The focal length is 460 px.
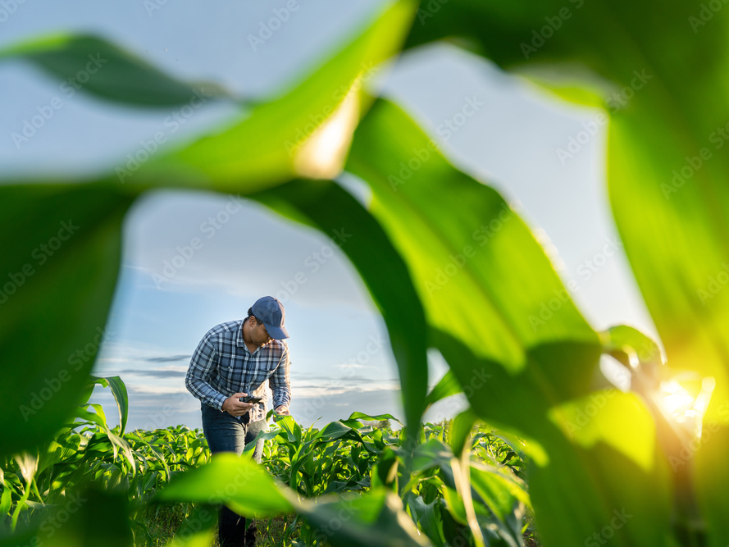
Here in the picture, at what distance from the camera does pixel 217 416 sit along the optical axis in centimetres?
250

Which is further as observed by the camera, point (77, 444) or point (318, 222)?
point (77, 444)

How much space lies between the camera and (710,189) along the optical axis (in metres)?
0.24

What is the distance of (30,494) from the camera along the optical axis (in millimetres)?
1756

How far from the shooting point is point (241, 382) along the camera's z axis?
2.63 meters

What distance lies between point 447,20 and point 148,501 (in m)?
0.29

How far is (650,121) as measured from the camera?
24 centimetres

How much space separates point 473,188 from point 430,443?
330mm

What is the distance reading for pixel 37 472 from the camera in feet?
5.57

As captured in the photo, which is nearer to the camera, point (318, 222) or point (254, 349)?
point (318, 222)

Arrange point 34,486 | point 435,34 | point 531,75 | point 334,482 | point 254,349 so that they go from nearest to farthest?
point 435,34 → point 531,75 → point 34,486 → point 334,482 → point 254,349

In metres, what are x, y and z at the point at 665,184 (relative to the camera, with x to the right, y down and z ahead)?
(0.17, -0.05, 0.25)

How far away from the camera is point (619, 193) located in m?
0.26

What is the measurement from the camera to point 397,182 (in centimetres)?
27

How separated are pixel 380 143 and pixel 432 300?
0.10 metres

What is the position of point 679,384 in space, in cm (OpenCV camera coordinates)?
(20, 7, 28)

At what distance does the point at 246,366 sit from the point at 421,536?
249 centimetres

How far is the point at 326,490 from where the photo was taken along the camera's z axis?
199 centimetres

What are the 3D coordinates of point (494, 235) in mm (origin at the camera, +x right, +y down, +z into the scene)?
(77, -22, 268)

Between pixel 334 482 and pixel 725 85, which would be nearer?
pixel 725 85

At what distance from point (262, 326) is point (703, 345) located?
250cm

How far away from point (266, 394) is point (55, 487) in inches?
50.5

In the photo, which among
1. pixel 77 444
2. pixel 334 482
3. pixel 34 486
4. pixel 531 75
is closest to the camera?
pixel 531 75
